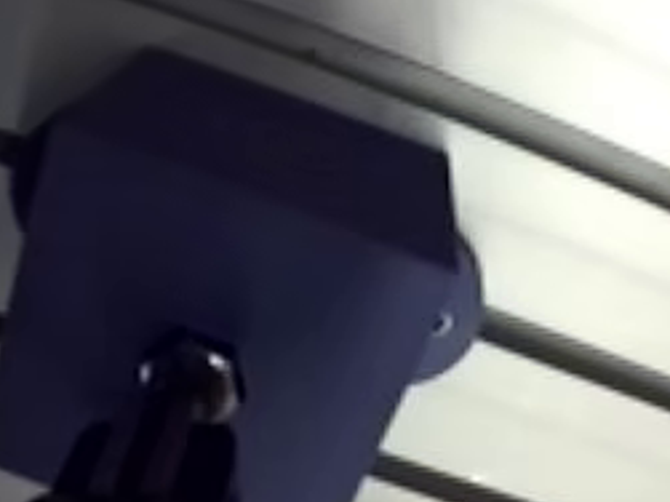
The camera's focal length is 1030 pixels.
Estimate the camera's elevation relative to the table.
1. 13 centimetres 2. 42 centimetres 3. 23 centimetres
3
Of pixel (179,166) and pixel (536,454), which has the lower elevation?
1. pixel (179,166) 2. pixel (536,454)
2
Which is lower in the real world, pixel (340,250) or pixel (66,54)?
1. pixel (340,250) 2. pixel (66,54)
2
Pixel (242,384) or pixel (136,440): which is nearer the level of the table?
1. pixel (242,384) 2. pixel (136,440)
1
